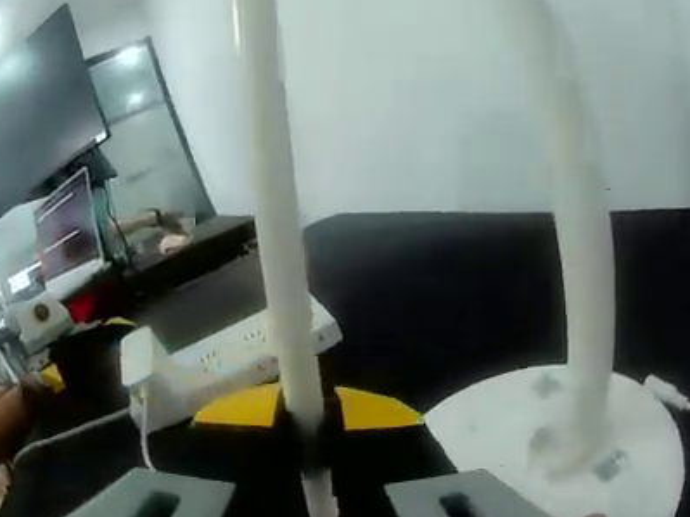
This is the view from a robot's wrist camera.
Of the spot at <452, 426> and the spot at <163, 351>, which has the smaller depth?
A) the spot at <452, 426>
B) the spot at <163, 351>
A
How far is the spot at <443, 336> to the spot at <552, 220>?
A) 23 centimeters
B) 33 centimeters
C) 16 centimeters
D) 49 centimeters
A
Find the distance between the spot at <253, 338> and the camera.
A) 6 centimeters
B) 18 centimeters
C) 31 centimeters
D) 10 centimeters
C
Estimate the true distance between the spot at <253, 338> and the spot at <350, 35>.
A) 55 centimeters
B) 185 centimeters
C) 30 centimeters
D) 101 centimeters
A
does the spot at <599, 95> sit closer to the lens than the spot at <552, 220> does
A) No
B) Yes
B
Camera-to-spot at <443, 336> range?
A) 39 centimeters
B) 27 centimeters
B
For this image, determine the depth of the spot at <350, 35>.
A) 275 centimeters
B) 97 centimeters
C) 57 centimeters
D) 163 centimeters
C
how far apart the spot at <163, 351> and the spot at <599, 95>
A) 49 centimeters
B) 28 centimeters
A
